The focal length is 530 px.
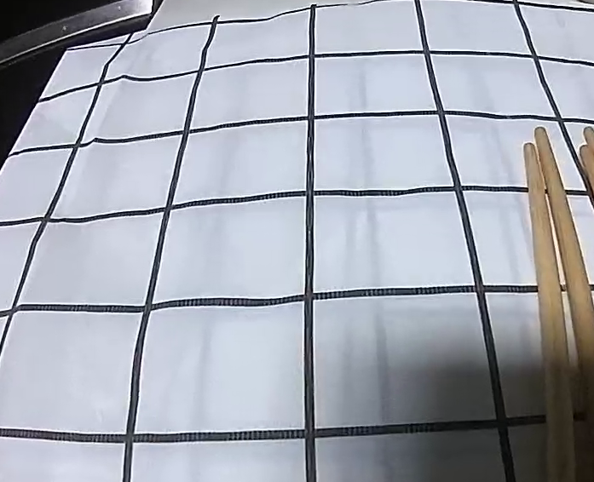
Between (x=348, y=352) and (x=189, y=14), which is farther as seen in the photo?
(x=189, y=14)

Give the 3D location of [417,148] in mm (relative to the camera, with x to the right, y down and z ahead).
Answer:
(40, -33, 176)

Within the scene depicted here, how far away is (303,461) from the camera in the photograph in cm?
11.4

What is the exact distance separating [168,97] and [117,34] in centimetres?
12.1

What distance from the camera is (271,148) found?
18.3cm

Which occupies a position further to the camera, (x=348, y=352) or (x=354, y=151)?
(x=354, y=151)

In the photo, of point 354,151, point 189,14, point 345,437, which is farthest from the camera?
point 189,14

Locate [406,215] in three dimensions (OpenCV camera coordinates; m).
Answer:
(0.033, -0.008, 0.158)

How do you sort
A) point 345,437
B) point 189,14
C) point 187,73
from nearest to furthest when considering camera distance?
point 345,437 → point 187,73 → point 189,14

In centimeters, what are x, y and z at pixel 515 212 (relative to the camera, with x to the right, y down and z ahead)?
(6.7, -1.1, 15.4)

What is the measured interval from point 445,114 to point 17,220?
16.1 cm

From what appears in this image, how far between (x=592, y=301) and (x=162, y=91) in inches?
7.14

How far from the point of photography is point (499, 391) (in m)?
0.12

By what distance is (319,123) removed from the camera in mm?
189

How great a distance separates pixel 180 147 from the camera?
19.1 centimetres

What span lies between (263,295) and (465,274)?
0.187 ft

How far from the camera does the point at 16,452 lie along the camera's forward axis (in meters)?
0.12

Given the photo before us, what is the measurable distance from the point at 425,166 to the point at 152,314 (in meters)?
0.10

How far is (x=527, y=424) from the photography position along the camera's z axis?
0.367 feet

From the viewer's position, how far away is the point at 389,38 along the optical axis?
214 mm

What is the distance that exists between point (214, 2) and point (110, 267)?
204 millimetres

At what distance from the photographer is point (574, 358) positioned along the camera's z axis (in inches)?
4.77

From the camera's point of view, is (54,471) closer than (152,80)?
Yes
